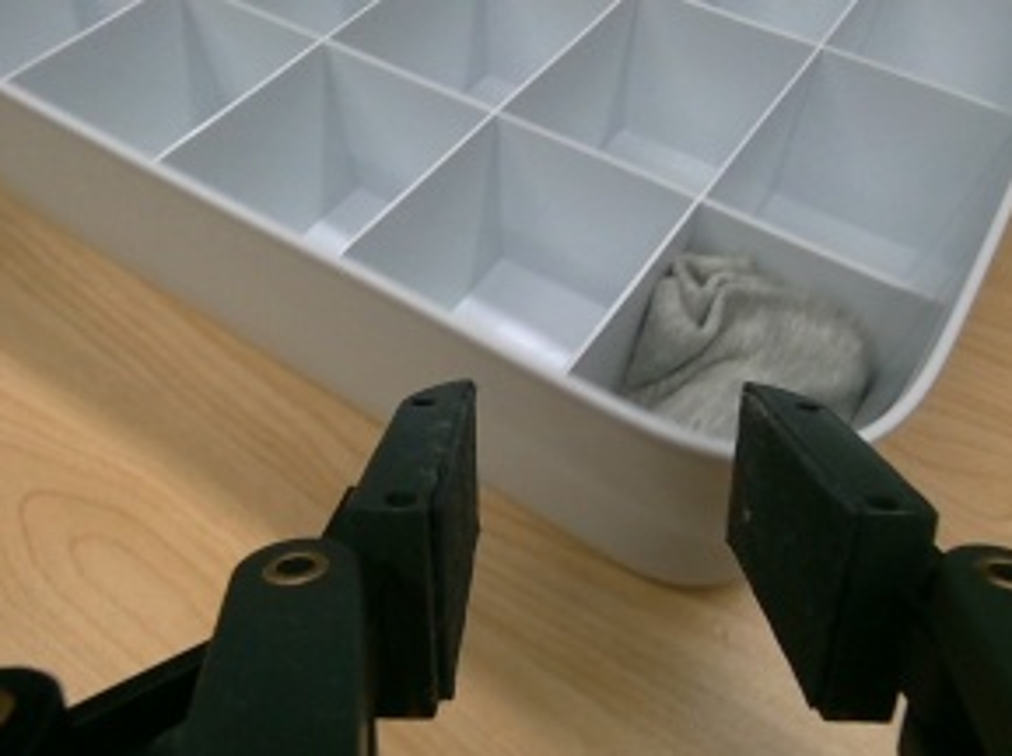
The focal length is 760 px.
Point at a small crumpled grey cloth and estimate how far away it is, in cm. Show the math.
Location: (747, 344)
Edges: (645, 308), (851, 411)
Span in pixels = sqrt((851 - 645)**2 + (411 - 308)**2) = 230 px
Real span ~ 5.7 cm
Depth = focal length * real span / span in pixels = 760 * 5.7 / 230 = 18.8 cm
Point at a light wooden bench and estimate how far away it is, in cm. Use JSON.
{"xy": [15, 435], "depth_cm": 21.6}
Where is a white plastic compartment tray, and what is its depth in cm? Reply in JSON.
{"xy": [330, 330], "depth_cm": 17.5}
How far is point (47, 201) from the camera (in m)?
0.24
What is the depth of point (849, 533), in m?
0.07
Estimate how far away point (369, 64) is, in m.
0.22
